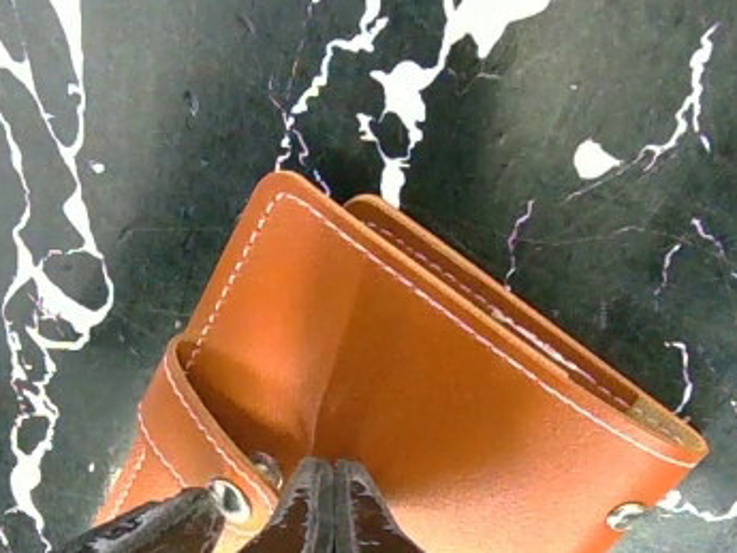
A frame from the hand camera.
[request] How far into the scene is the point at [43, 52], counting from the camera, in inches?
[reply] 6.3 in
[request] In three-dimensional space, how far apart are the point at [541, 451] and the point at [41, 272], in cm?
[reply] 11.1 cm
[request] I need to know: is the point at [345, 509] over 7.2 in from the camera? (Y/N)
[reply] N
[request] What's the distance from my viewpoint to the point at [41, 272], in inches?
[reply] 7.0 in
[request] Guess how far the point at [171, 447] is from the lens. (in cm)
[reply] 15.0 cm
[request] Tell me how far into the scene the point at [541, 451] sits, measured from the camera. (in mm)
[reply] 130 mm
